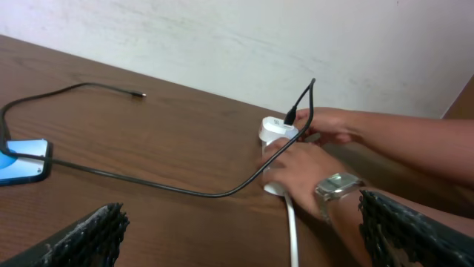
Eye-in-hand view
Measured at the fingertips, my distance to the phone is twenty-nine centimetres.
